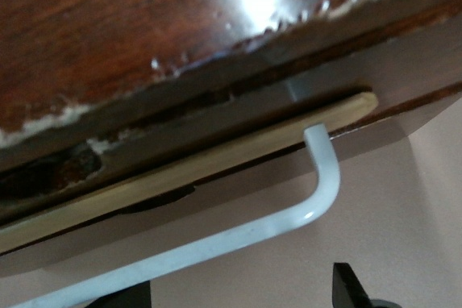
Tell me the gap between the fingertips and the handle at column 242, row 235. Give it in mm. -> 68 millimeters
